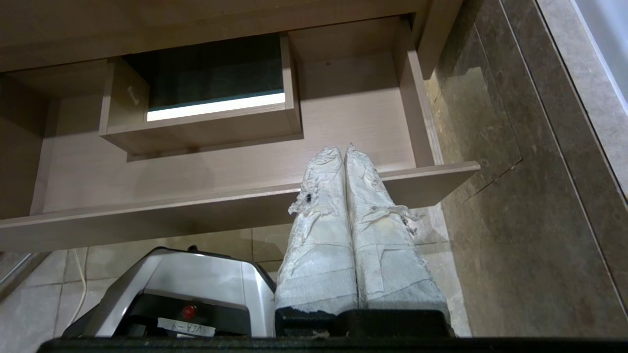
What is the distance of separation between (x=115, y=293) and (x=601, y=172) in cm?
87.6

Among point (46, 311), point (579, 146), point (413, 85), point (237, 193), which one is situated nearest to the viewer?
point (579, 146)

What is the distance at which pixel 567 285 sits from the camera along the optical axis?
1.452ft

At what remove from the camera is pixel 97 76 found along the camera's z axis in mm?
762

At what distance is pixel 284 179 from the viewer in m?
0.719

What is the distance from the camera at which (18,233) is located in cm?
57.8

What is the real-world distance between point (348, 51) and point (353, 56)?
0.024 meters

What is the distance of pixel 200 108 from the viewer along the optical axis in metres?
0.840

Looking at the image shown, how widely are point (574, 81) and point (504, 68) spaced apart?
0.149 metres

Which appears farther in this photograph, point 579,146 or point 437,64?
point 437,64

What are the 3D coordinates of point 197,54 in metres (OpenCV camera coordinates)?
(-0.334, -0.352, 0.877)

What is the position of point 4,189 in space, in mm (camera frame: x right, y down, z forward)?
(-696, 20, 694)

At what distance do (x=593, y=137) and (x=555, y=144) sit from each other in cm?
6.0

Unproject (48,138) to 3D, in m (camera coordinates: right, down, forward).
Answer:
(-0.692, -0.105, 0.802)

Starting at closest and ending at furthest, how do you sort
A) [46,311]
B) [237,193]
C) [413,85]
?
1. [237,193]
2. [413,85]
3. [46,311]

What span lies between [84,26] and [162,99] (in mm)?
293

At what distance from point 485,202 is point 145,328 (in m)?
0.776

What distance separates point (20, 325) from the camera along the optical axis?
911 millimetres

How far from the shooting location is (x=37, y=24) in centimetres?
55.3

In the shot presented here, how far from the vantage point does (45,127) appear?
2.659ft

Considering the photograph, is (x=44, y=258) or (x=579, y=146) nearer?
(x=579, y=146)

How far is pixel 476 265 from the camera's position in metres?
0.734

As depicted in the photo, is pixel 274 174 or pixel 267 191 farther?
pixel 274 174
